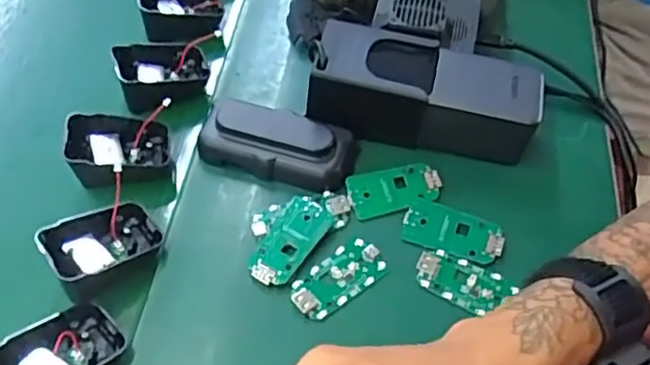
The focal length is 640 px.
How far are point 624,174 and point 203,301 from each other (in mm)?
345

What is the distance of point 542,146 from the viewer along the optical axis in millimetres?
472

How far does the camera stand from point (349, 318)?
1.267ft

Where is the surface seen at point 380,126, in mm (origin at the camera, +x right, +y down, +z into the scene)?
(39, -39, 457)

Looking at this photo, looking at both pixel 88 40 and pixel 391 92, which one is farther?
pixel 88 40

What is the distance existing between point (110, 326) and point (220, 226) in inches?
3.62

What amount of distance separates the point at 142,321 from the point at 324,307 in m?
0.109

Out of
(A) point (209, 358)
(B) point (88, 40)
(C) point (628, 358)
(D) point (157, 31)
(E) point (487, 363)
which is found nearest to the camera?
(E) point (487, 363)

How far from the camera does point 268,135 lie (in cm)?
43.8

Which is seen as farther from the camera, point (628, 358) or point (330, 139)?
point (330, 139)

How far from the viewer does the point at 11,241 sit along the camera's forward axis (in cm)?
43.0

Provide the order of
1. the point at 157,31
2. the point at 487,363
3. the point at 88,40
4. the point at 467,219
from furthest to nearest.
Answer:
the point at 88,40, the point at 157,31, the point at 467,219, the point at 487,363

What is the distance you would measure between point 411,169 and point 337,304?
11.3 centimetres

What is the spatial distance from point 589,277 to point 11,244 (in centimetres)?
36.0

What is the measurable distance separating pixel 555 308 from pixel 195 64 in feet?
1.075

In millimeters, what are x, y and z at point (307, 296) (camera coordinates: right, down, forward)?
(-11, 69, 389)

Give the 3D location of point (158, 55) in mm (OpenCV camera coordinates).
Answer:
(-130, -99, 498)

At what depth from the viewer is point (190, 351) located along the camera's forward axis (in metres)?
0.370

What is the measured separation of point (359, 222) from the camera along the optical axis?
0.424m

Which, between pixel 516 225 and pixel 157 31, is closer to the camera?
pixel 516 225

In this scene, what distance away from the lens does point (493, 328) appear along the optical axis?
306 millimetres

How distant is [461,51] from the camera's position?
0.455 meters

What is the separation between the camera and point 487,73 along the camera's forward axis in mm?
438
